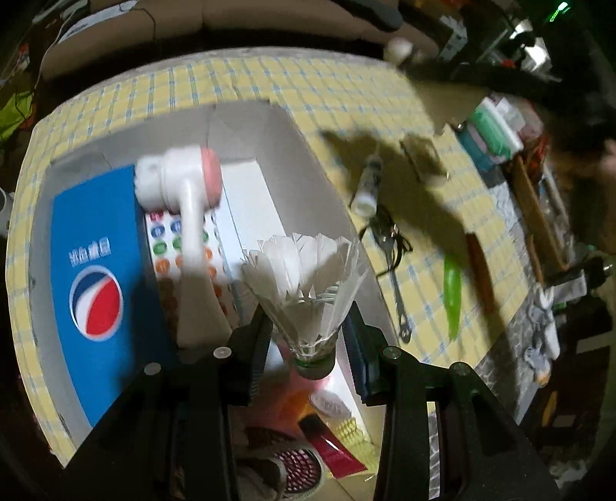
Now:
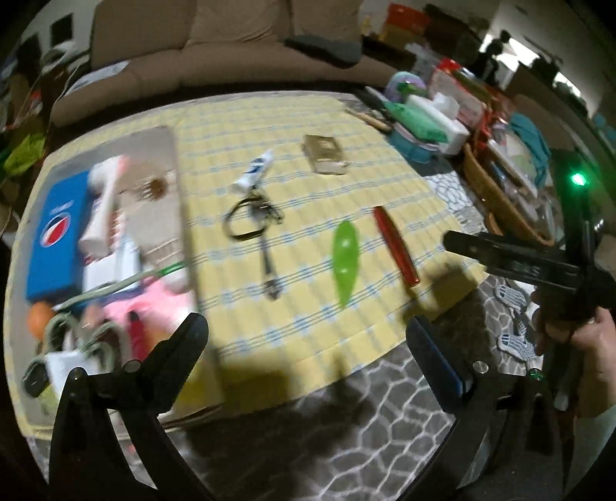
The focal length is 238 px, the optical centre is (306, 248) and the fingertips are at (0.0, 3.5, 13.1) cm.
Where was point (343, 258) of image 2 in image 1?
[451, 291]
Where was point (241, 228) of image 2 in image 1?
[374, 261]
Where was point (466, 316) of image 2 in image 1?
[510, 334]
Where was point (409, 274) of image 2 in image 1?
[489, 302]
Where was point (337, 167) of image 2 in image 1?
[440, 182]
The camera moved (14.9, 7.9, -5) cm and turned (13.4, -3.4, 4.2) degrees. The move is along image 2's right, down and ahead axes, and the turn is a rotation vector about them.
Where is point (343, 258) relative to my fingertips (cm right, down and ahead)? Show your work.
In image 1: (451, 291)
Lens distortion: too large to triangulate
Estimated depth ~ 26.3 cm
Right of the camera = (x - centre x) * depth / focal length = (343 - 306) * 26.3 / 238 = 4.1 cm
Down from the camera = (y - centre y) * depth / focal length = (258 - 248) * 26.3 / 238 = 1.1 cm
Offset = (right, down, depth) - fingertips = (4.1, 1.1, 26.3) - (0.0, 3.5, 13.1) = (4.1, -2.4, 13.2) cm
If I closed now, would that point be between the fingertips? no
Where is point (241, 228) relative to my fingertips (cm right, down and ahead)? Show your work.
In image 1: (374, 261)
Lens distortion: small
Without the rotation = (374, 261) rotated by (-13.4, 3.4, -4.2) degrees = (396, 313)
Parallax in x = 396 - 241 = 155 px
Pixels from centre = 396 - 306 = 90 px
Depth = (focal length * move right - pixels from centre * move ahead) / parallax = (238 * 14.9 - 90 * (-5)) / 155 = (3546.2 - (-450)) / 155 = 3996.2 / 155 = 25.8 cm
Right of the camera ~ -7.2 cm
Down from the camera ~ -2.2 cm
Offset = (right, down, depth) - fingertips = (-7.2, -2.2, 25.8) - (0.0, 3.5, 13.1) = (-7.2, -5.7, 12.7) cm
If I closed now, would that point be between the fingertips? no
